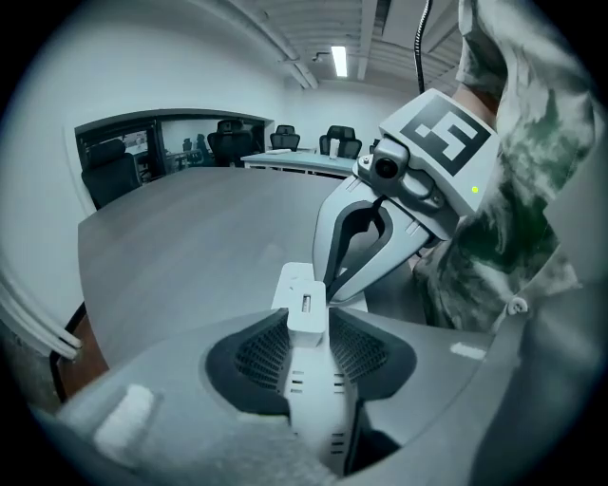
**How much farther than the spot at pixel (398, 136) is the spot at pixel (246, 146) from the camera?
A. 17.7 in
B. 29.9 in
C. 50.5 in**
C

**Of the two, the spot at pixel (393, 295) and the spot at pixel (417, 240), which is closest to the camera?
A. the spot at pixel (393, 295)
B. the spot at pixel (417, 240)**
B

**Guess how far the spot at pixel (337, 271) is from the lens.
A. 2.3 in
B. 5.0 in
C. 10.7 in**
B

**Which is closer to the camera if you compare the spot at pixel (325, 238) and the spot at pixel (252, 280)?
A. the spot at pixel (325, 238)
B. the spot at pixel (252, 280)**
A

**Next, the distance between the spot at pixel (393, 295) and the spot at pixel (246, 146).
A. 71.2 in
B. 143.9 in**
A

